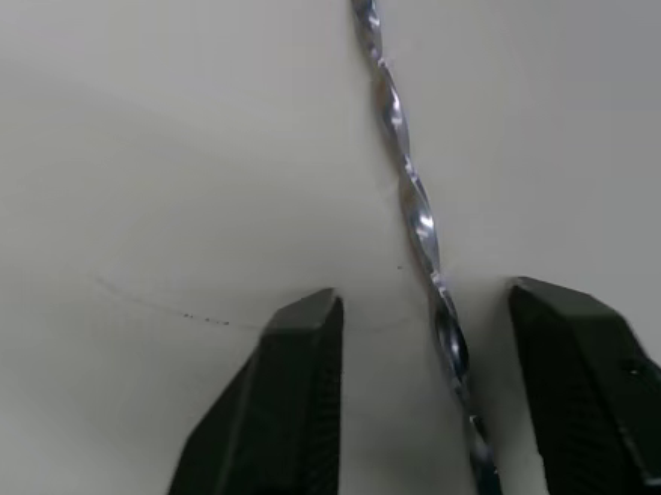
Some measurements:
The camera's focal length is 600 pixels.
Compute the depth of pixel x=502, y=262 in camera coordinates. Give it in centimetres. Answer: 9.5 centimetres
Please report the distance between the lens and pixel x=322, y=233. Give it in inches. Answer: 3.9 inches
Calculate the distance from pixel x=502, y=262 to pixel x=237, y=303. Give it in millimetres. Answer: 44 millimetres
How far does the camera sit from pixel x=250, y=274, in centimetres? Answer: 10.1 centimetres
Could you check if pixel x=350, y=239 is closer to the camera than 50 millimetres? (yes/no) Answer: no
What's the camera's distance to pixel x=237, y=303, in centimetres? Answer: 10.1 centimetres
